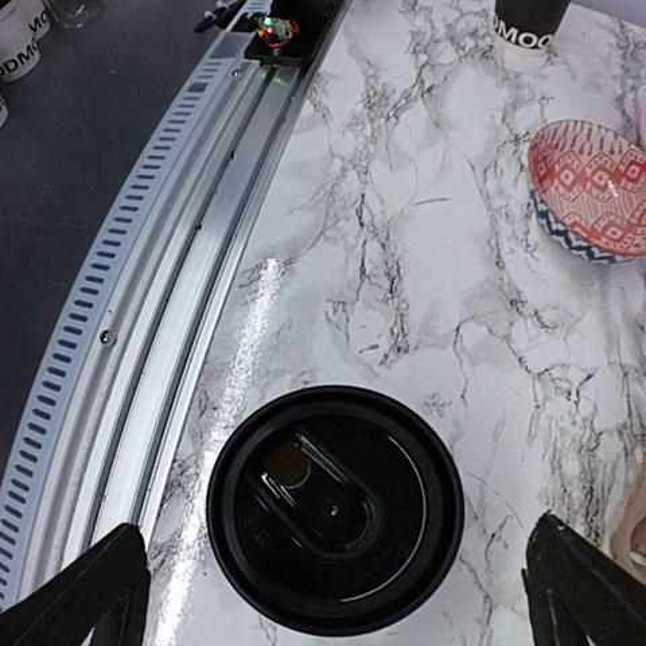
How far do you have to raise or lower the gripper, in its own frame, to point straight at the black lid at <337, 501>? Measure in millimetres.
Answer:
The gripper should go 25 millimetres down.
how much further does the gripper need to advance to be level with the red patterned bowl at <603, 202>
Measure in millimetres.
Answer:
Around 258 millimetres forward.
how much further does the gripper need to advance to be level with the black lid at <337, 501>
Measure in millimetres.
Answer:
Around 39 millimetres forward.
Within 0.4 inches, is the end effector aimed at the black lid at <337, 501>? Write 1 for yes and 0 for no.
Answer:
0
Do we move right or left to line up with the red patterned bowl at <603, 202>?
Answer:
For the red patterned bowl at <603, 202>, it's right.
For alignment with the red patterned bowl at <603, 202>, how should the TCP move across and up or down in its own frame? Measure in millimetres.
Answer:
You'd move 211 millimetres right and 33 millimetres up.
